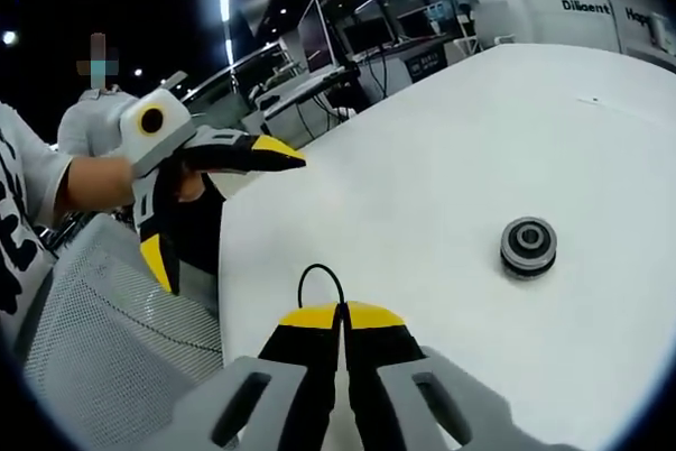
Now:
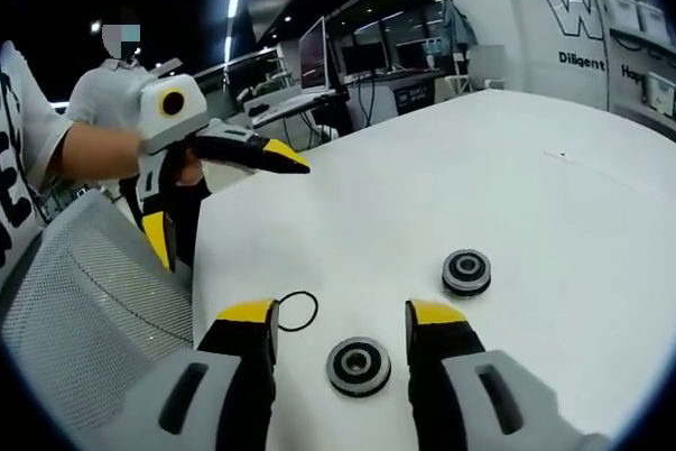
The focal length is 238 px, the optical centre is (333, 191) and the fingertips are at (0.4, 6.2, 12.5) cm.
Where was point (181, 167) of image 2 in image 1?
[179, 183]
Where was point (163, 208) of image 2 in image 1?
[159, 230]
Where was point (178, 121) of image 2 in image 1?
[162, 138]
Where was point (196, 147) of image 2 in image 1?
[189, 159]
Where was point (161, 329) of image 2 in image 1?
[187, 346]
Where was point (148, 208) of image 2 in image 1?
[144, 233]
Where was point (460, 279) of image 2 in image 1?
[523, 256]
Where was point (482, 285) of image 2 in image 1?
[548, 261]
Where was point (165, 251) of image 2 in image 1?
[165, 275]
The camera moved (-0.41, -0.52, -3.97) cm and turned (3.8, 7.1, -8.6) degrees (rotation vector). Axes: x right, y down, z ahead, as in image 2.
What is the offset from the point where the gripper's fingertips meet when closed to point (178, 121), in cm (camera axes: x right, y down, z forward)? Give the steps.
In image 1: (162, 138)
Lens distortion: too large to triangulate
Depth ≈ 18.8 cm
Right of the camera ≈ -15.0 cm
Down from the camera ≈ -6.7 cm
From the fingertips = (right, down, depth) − fingertips = (-15.0, -6.7, 18.8) − (0.4, 6.2, 12.5) = (-15.4, -12.9, 6.3) cm
Between the fingers? no
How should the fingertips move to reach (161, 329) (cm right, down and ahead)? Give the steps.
In image 1: (187, 346)
Lens distortion: significant, but it mostly cancels in the depth
With the camera's turn undone = (187, 346) rotated by (-3.8, -7.1, 8.6) degrees = (107, 357)
Disparity in x = 107 − 161 = -54 px
Pixels from centre = 107 − 333 = -226 px
Depth = (focal length × move right − pixels from centre × move ahead) ÷ disparity = (238 × (-0.41) − (-226) × (-3.97)) ÷ (-54) = (-97.58 − 897.22) ÷ (-54) = -994.8 ÷ (-54) = 18.4 cm
Right of the camera ≈ -19.7 cm
Down from the camera ≈ 15.9 cm
From the fingertips = (right, down, depth) − fingertips = (-19.7, 15.9, 18.4) − (0.4, 6.2, 12.5) = (-20.1, 9.7, 5.9) cm
Between the fingers? no
